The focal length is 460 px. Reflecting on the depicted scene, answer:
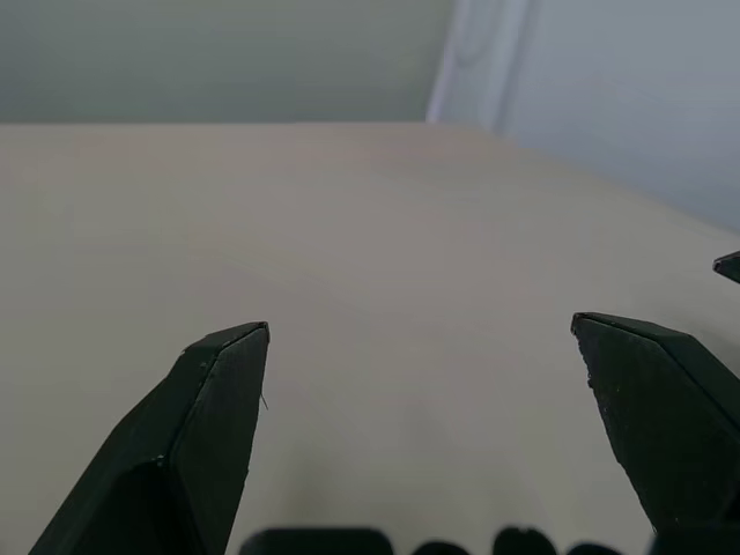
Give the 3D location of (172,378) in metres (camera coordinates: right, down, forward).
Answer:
(-0.031, 0.016, 0.072)

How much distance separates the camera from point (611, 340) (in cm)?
8.9

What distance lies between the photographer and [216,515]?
7.0cm

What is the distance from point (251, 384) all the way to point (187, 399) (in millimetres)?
26

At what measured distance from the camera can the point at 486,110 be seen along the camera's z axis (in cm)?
105.2

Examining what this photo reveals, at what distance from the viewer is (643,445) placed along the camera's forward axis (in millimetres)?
78

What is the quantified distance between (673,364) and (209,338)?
81 millimetres

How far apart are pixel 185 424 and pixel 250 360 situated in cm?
2.9

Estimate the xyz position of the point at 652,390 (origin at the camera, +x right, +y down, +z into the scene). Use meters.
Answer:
(0.047, 0.018, 0.076)

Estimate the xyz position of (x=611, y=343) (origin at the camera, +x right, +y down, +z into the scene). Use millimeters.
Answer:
(47, 13, 89)

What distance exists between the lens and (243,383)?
8.7 centimetres

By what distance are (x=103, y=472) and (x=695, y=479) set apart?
8.1 cm

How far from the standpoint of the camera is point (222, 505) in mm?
72

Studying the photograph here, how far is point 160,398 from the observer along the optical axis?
0.07 metres

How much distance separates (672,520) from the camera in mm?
69

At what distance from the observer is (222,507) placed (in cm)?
7.2
